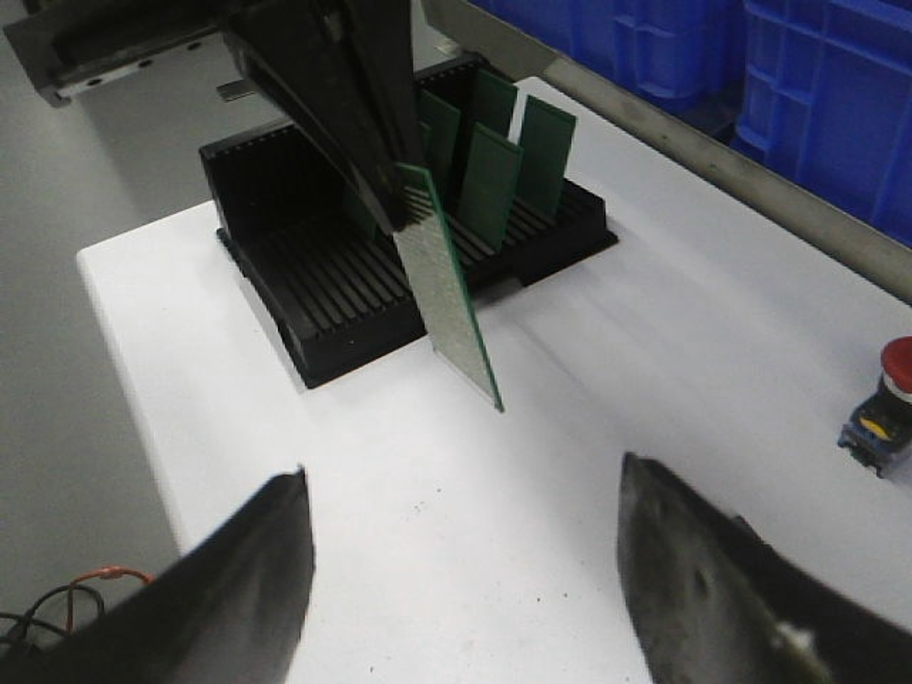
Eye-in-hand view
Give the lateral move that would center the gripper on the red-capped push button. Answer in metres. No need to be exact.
right: 0.23 meters
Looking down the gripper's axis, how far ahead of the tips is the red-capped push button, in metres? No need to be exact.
0.24 meters
